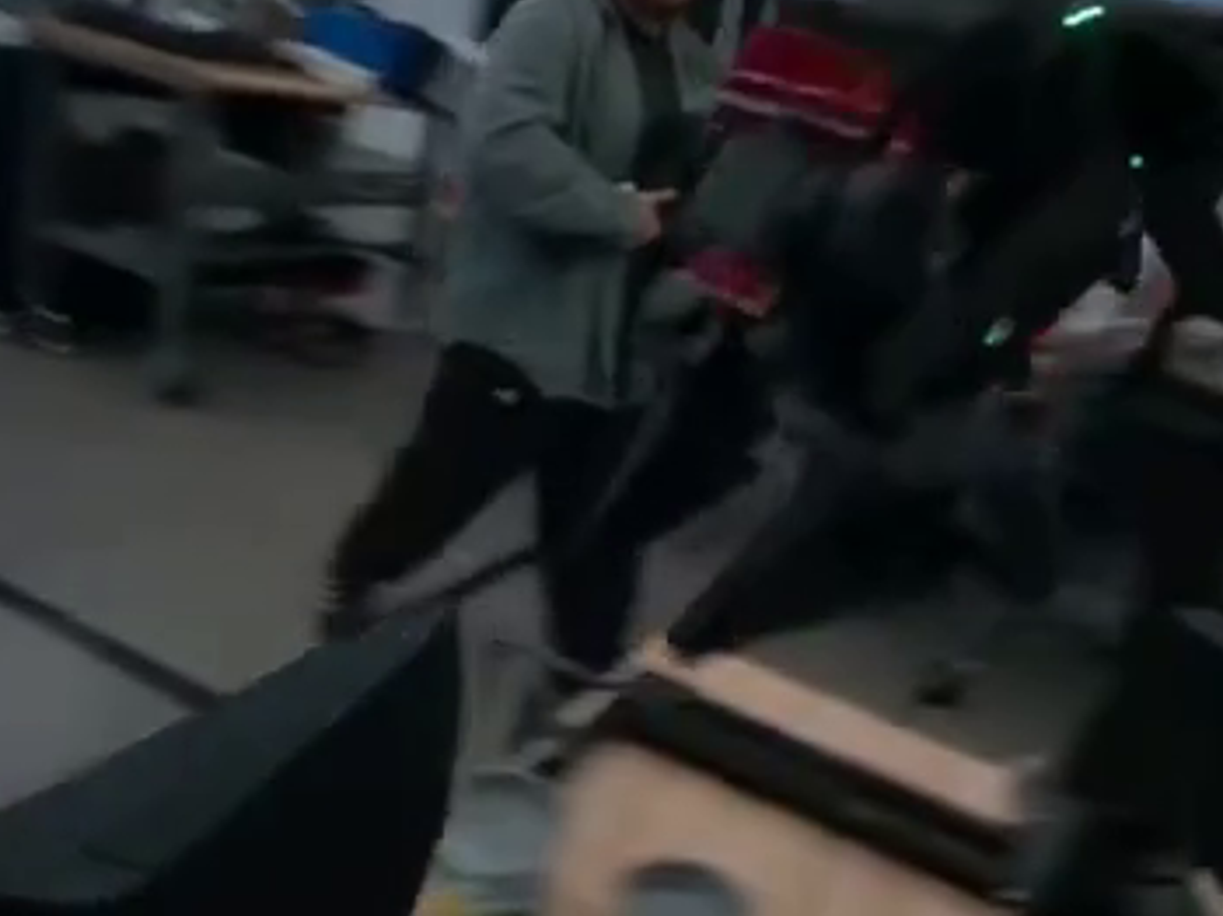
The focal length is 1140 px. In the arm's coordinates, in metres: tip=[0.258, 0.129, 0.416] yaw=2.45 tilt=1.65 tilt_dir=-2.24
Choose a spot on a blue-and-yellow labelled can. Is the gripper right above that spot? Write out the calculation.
Blue-and-yellow labelled can: at (690, 914)
Going straight down, the gripper lands: below the image
Gap right in the image ≈ 0.032 m
Gap up in the image ≈ 0.347 m
Image right, in the arm's axes = (cos(yaw), sin(yaw)) = (cos(2.45), sin(2.45)) = (-0.770, 0.638)
Image up, in the arm's axes = (-sin(yaw), cos(yaw)) = (-0.638, -0.770)
Move = gap right × image right + gap up × image up = 0.032 × (-0.770, 0.638) + 0.347 × (-0.638, -0.770) = (-0.246, -0.247) m
New position = tip + move = (0.258, 0.129) + (-0.246, -0.247) = (0.012, -0.118) m
Distance to move = √((-0.246)² + (-0.247)²) = 0.349 m
Lined up (within 0.02 m)? 0.349 ≥ 0.02, so no
